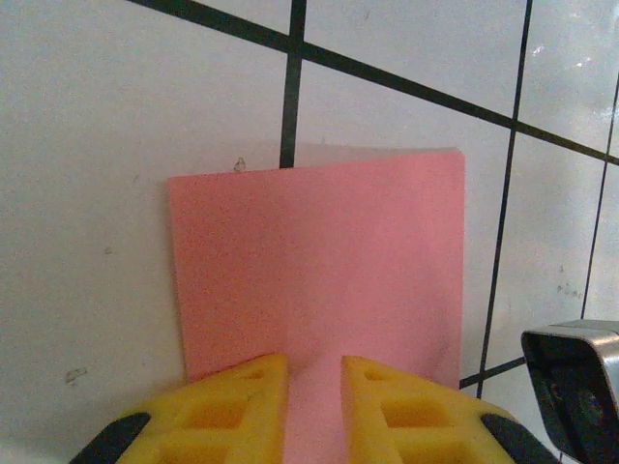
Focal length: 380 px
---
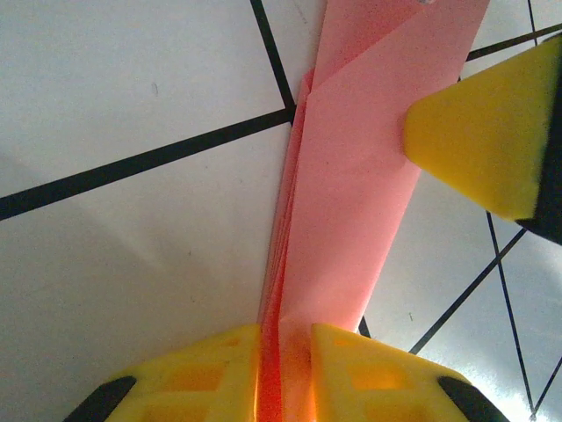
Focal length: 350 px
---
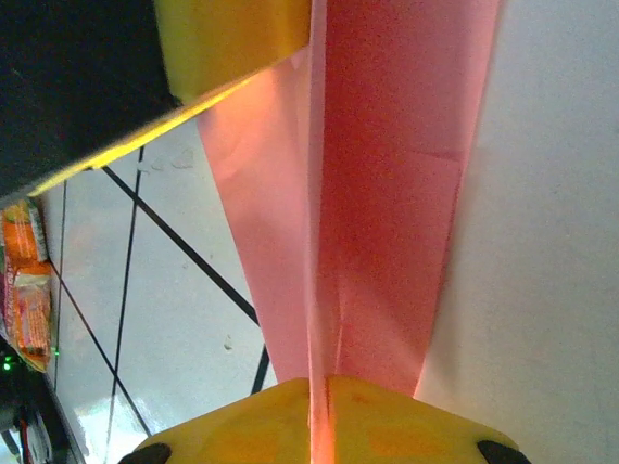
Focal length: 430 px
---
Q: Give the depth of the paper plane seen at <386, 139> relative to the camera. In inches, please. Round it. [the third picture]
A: 3
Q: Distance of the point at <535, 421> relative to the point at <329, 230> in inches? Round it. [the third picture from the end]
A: 7
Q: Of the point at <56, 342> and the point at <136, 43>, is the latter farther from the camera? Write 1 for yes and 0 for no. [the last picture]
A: 0
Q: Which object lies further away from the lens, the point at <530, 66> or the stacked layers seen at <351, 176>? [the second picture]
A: stacked layers seen at <351, 176>
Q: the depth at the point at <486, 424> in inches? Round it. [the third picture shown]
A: 3
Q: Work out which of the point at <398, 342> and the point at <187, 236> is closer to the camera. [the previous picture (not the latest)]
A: point at <187, 236>
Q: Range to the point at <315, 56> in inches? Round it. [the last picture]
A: 4
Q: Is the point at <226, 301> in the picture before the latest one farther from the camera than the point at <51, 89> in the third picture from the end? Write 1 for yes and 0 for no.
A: 1
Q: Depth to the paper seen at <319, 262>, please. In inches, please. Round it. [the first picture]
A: 4
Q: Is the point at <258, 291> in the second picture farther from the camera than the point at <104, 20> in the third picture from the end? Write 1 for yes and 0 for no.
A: 1
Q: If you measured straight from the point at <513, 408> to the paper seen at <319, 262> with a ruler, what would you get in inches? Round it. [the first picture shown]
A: 6
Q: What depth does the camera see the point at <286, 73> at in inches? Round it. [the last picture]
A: 4
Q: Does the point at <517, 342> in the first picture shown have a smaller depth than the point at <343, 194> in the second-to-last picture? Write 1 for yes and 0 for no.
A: 0
